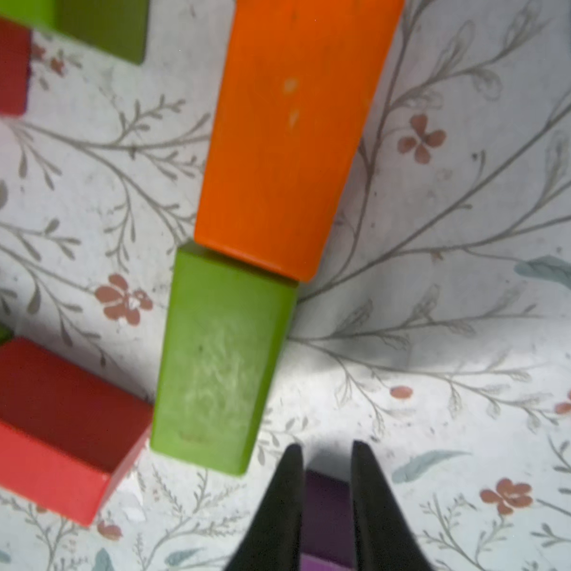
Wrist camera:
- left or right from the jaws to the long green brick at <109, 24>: Left
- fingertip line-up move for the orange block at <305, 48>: Left 0.6 cm, then up 9.7 cm
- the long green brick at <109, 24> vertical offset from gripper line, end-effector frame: Up 10.4 cm
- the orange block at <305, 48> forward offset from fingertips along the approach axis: 1.0 cm
